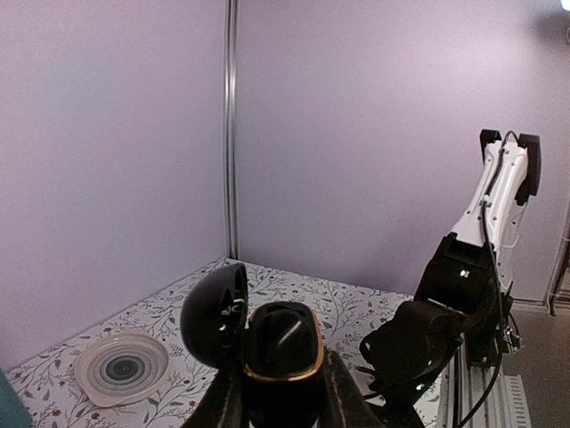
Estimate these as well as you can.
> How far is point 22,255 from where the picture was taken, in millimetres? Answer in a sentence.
From where the picture was taken, point 22,255 is about 424 mm away.
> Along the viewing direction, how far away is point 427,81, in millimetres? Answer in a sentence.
The depth of point 427,81 is 664 mm.
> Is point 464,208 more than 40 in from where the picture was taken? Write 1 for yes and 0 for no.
0
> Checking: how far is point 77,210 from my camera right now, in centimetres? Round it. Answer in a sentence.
The distance from the camera to point 77,210 is 53 cm.
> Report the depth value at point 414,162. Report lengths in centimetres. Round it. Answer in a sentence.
The depth of point 414,162 is 73 cm.
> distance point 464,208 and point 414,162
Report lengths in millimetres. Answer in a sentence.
The straight-line distance between point 464,208 and point 414,162 is 178 mm.
